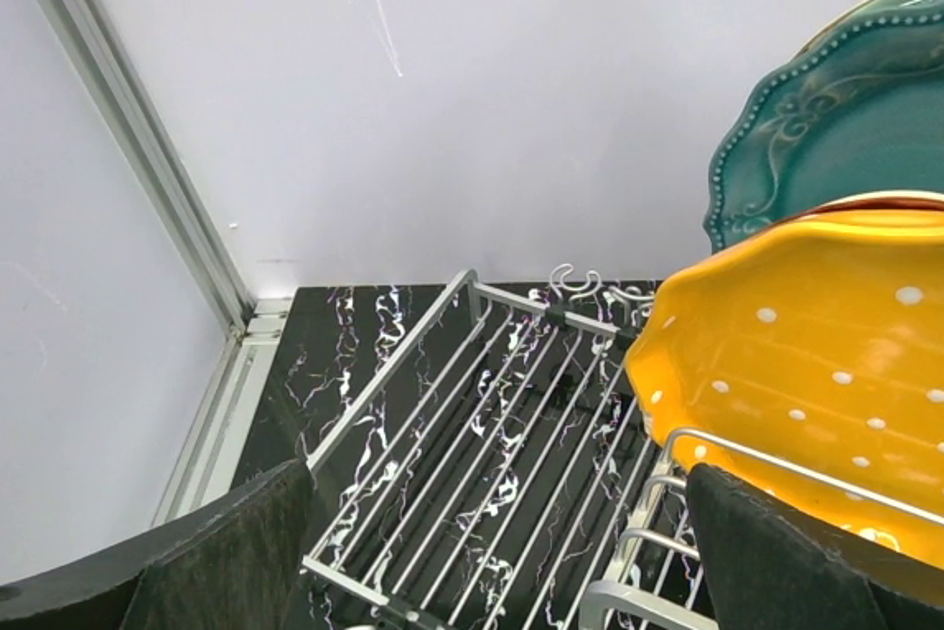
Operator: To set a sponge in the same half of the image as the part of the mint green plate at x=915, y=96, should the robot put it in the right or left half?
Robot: right
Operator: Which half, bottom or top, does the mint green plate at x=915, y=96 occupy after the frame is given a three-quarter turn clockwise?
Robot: top
